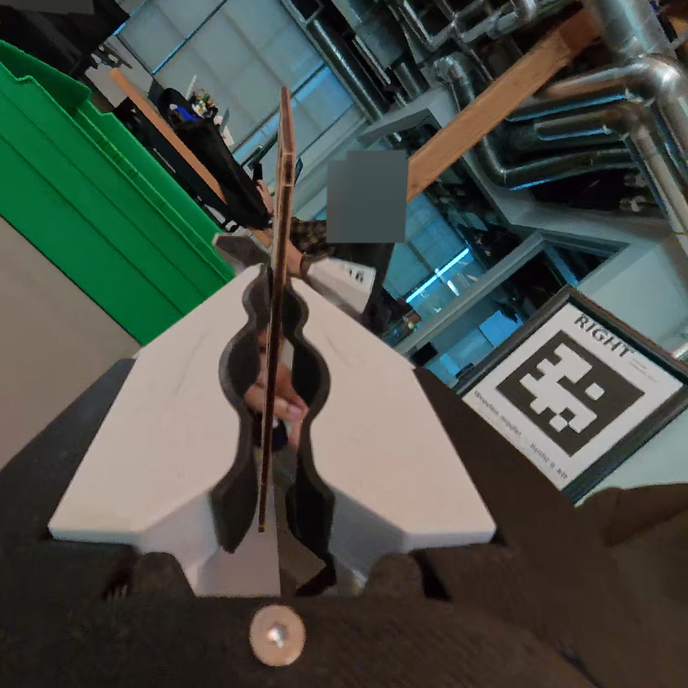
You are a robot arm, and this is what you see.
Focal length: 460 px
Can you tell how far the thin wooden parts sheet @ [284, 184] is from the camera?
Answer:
0.116 m.
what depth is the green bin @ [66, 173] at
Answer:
0.334 m.
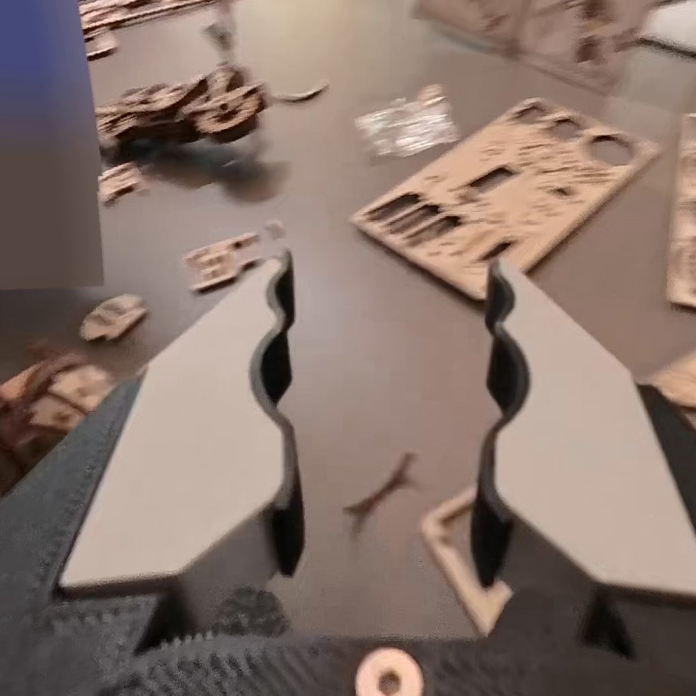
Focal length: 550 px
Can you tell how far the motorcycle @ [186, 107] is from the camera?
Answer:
0.322 m.
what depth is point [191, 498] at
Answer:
0.075 m.
